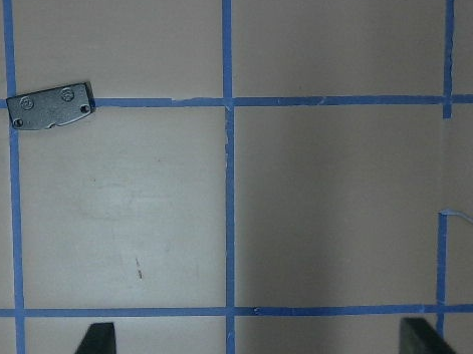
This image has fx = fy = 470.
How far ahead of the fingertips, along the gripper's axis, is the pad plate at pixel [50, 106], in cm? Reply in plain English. Along the tool axis, the pad plate at pixel [50, 106] sits beyond the tool tip by 35.6 cm.
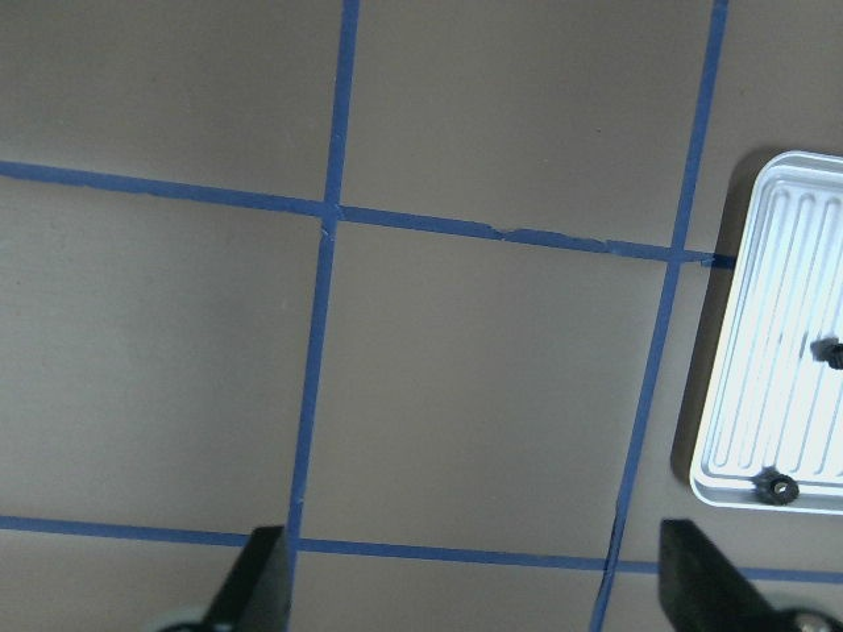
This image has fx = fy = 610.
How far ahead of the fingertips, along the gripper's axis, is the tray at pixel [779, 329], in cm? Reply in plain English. Along the tool axis, the tray at pixel [779, 329] sits beyond the tool tip by 29.1 cm.
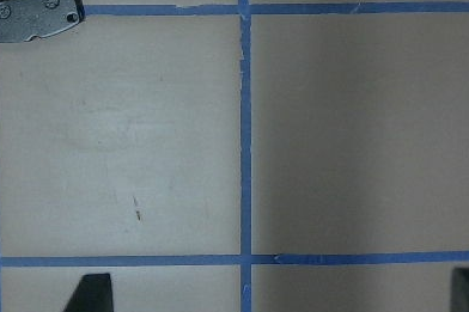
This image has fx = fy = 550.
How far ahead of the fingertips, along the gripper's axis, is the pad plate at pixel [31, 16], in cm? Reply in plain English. Along the tool axis, the pad plate at pixel [31, 16] sits beyond the tool tip by 35.4 cm.
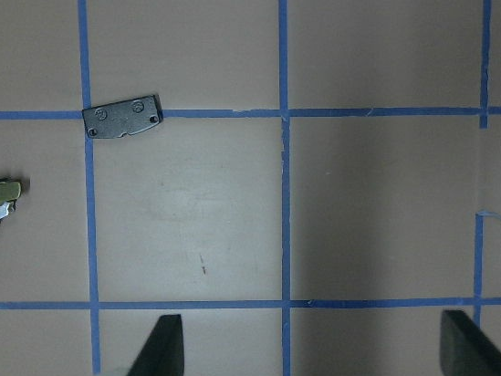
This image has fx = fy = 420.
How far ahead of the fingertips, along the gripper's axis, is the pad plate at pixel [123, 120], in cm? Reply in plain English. Along the tool axis, the pad plate at pixel [123, 120] sits beyond the tool tip by 35.5 cm.
